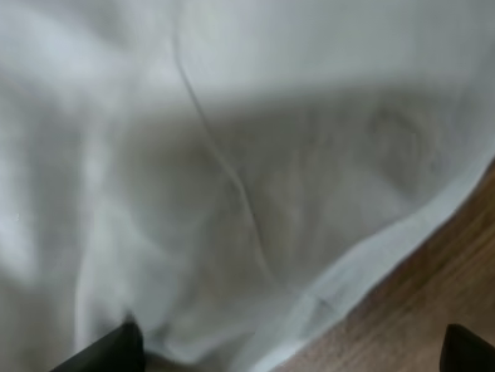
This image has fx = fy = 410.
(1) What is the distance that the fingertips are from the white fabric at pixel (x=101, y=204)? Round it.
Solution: 2 inches
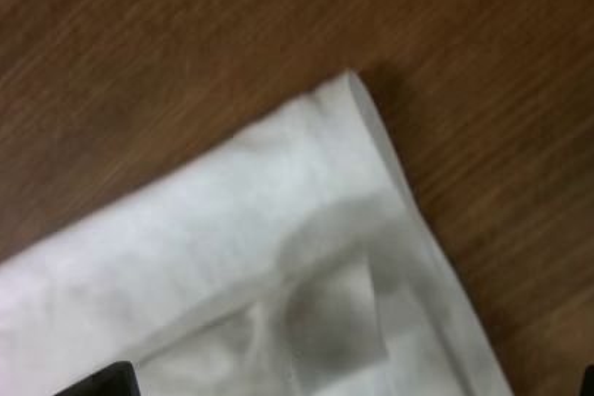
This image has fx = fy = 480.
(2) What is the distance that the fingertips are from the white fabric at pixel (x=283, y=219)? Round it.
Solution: 3 inches
